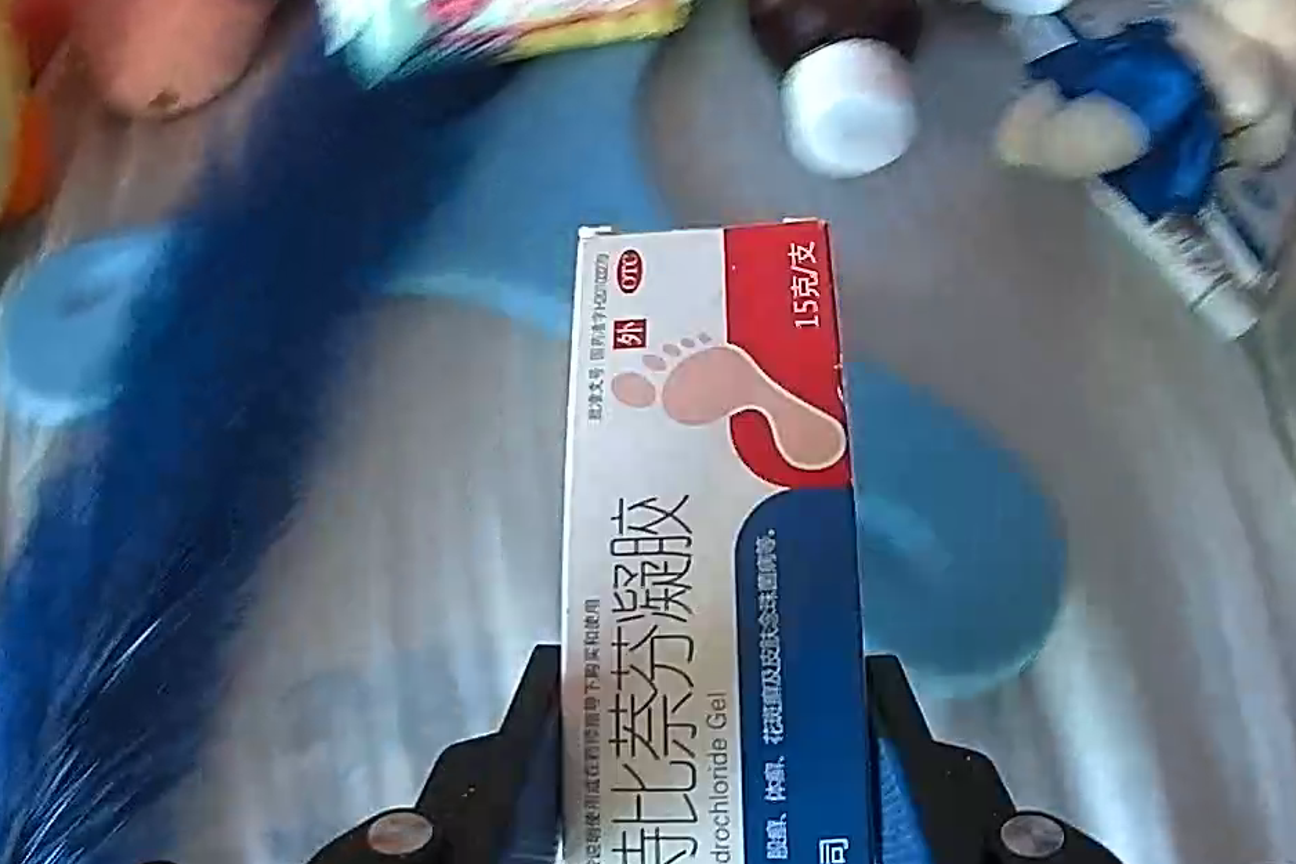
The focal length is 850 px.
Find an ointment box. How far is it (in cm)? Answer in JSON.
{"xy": [719, 671], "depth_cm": 10.0}
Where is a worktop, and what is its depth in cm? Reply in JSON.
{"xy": [1195, 837], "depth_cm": 13.9}
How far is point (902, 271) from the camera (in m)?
0.191
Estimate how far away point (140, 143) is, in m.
0.207
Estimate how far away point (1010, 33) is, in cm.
23.6
